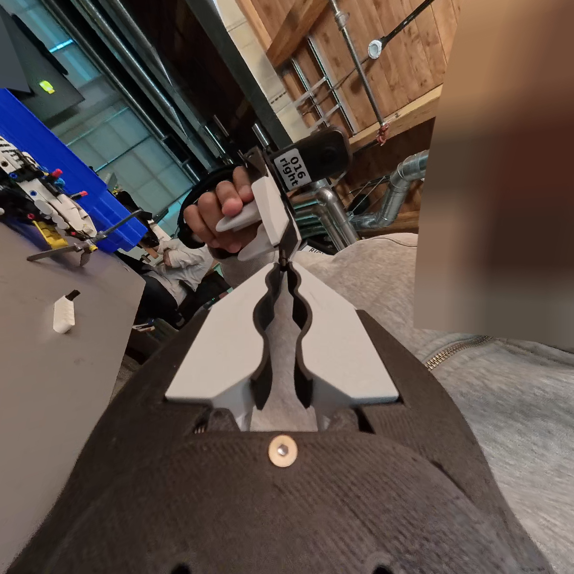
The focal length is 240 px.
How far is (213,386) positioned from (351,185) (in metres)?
4.066

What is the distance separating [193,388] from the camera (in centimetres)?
6.6

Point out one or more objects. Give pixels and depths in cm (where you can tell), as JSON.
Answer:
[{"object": "small black pin", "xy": [283, 259]}, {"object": "part-built model", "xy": [53, 211], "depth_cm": 23.5}]

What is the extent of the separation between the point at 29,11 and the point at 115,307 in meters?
7.664

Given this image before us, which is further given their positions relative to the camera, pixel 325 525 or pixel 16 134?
pixel 16 134

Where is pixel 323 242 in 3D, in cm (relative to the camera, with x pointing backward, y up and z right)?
(-407.9, 75.2, 62.5)

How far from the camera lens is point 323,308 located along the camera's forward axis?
96 mm

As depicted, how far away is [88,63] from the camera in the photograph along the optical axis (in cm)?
490.4

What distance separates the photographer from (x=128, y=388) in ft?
0.218

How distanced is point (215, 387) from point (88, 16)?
22.510ft

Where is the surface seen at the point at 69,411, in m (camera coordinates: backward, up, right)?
(-0.114, -0.059, -0.103)

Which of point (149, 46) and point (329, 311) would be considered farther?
point (149, 46)

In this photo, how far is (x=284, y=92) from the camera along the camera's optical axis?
2.540 meters

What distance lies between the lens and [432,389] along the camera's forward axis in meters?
0.067

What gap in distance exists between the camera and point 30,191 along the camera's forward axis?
0.777ft

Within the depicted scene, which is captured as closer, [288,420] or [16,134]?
[288,420]

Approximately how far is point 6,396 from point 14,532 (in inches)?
2.11

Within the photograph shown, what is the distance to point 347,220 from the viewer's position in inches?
113.16
